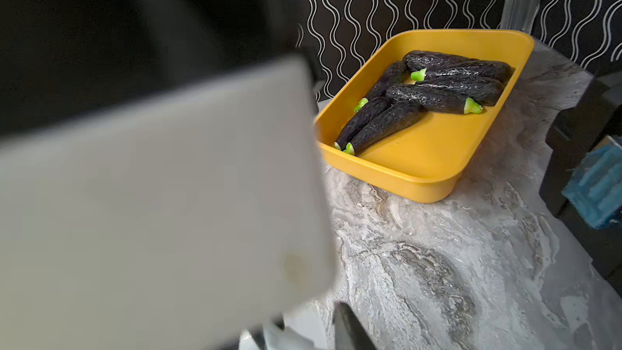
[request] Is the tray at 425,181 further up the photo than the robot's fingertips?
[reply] Yes
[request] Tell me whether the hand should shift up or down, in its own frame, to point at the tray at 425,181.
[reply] Down
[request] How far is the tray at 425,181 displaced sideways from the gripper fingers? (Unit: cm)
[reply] Right by 17.5 centimetres
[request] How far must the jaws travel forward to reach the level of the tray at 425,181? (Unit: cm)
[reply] 23.8 centimetres
